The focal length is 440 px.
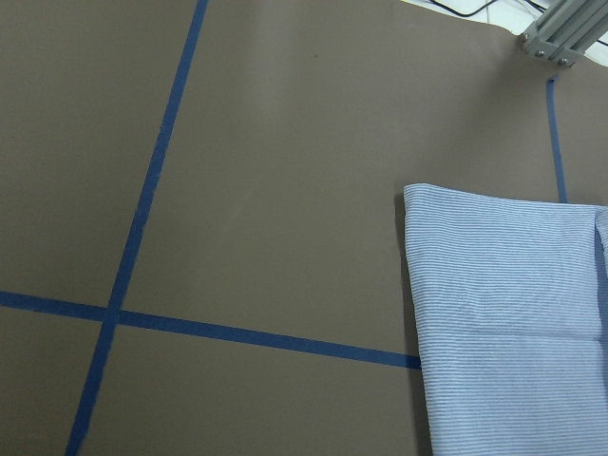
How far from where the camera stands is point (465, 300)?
1.237 ft

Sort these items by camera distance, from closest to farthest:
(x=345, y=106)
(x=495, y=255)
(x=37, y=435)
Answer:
(x=37, y=435) → (x=495, y=255) → (x=345, y=106)

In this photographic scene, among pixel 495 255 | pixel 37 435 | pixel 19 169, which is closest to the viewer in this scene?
pixel 37 435

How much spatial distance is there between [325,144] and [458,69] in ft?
0.639

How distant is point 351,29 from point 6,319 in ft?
1.335

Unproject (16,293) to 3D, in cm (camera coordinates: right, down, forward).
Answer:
(-19.6, 4.3, 30.0)

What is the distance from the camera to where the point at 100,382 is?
11.53 inches

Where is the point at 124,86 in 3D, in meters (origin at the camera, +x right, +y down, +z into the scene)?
(-0.154, -0.123, 0.378)

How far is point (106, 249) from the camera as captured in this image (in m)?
0.325

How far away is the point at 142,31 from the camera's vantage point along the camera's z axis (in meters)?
0.403

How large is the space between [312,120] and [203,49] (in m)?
0.120

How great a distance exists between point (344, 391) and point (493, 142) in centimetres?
29.7

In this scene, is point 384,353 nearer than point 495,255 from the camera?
Yes

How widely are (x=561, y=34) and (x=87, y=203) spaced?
20.56 inches

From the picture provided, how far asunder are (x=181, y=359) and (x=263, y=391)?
0.203 ft

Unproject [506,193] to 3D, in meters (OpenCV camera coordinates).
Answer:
(0.200, -0.037, 0.437)

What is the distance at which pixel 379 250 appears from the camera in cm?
37.9

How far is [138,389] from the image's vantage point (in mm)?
297

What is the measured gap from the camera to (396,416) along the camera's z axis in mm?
331

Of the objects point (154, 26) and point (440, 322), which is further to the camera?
point (154, 26)

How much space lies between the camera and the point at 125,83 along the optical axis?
1.245 ft

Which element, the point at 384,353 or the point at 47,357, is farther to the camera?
the point at 384,353

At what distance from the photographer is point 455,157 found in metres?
0.438
